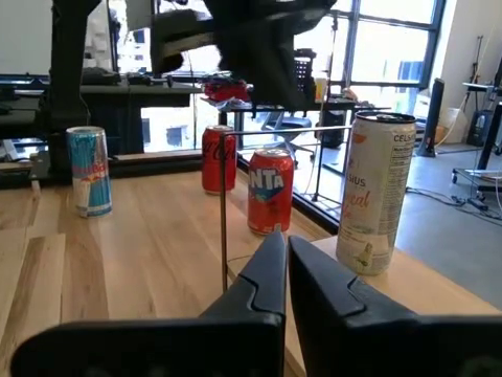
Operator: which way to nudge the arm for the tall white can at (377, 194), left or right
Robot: right
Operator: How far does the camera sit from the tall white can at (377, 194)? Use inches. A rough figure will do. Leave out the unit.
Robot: 12
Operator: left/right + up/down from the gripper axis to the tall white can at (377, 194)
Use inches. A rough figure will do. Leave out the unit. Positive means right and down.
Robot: [4, 2]
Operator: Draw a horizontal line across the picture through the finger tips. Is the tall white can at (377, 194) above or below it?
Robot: above
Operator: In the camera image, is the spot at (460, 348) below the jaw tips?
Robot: yes
